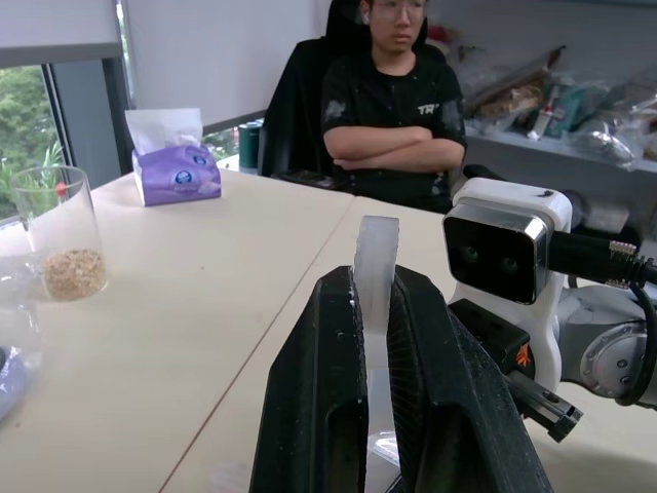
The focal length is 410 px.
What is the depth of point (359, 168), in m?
1.080
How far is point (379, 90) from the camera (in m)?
1.074
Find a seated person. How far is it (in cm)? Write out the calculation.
Position in the image: (395, 99)
Endpoints: (321, 106), (461, 106)
Size in the image = 461 - 321 = 140 px
Real size: about 38.7 cm
Depth = focal length * real size / size in the image = 410 * 38.7 / 140 = 113.3 cm
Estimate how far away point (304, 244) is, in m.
0.531
